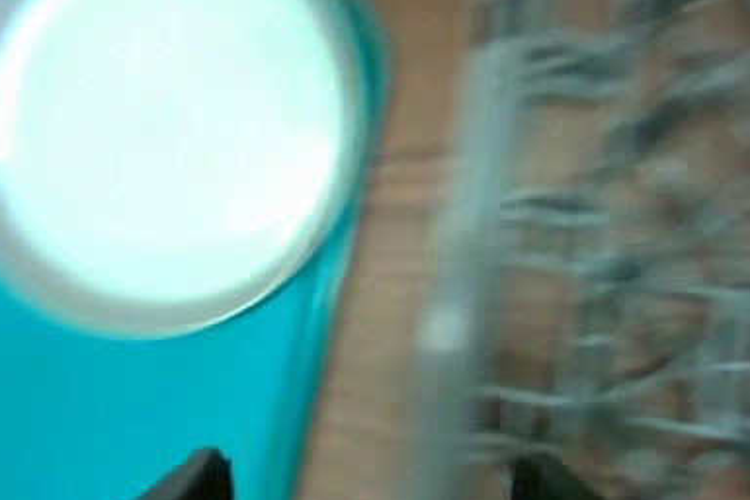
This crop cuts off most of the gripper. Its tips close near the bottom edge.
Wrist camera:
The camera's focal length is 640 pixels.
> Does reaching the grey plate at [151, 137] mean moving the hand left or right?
Left!
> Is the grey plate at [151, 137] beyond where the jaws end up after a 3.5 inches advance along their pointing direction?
Yes.
